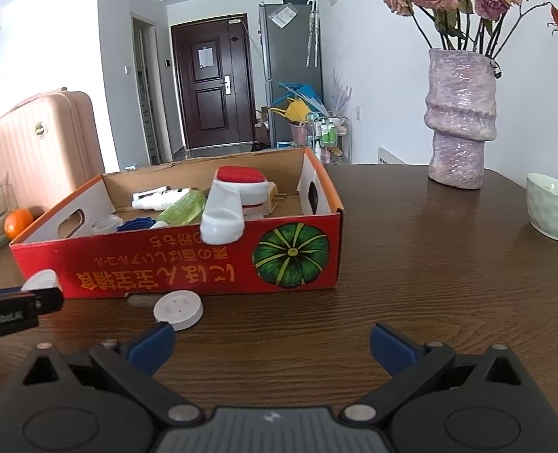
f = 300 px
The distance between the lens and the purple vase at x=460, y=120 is 400 millimetres.
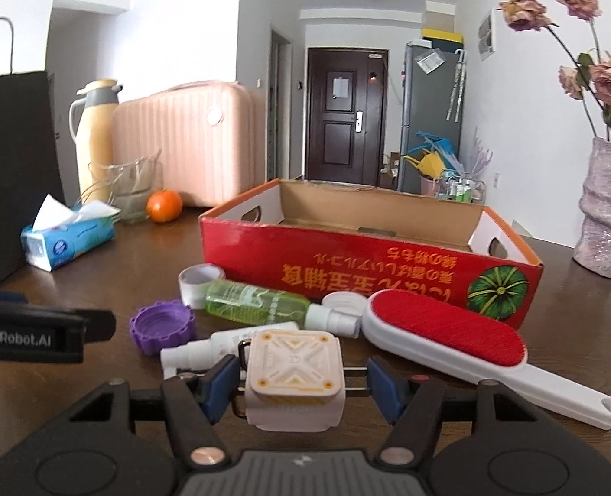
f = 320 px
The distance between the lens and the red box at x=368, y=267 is 274 millimetres.
